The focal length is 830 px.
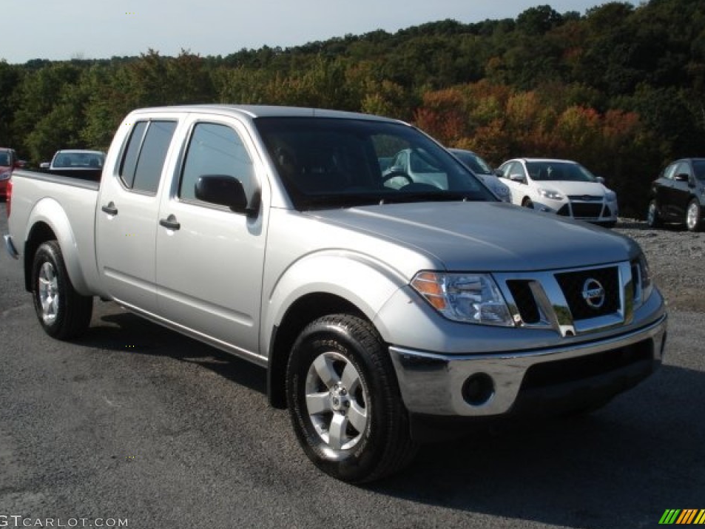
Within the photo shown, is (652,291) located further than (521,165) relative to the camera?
No

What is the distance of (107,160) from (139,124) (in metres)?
0.40

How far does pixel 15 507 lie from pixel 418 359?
1.96m

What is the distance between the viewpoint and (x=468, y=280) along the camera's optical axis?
12.0ft

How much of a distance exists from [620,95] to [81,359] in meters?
67.2

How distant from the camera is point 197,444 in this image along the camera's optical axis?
180 inches

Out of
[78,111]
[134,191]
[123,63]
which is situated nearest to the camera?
[134,191]

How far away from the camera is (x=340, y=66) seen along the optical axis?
177 feet

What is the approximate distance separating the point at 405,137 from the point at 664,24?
73.9m

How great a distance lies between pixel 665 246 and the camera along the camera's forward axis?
45.2ft

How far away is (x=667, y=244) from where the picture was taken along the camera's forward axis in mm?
14066

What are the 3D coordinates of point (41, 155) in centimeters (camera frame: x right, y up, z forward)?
(-2614, 921, 6958)

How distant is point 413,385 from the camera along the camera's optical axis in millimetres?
3598

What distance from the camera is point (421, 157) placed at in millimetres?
5490

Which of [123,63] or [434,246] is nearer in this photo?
[434,246]

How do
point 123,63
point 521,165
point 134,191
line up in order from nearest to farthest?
point 134,191, point 521,165, point 123,63

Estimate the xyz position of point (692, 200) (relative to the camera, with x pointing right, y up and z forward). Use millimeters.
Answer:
(7256, 1372, 17566)

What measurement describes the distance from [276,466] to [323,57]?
2080 inches

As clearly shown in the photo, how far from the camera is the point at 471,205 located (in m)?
4.83

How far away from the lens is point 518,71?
6965 centimetres

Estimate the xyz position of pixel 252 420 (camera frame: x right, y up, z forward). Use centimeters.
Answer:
(-60, -94, 496)

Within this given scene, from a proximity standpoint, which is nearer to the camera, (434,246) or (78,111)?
(434,246)

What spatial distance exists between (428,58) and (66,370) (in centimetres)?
7199
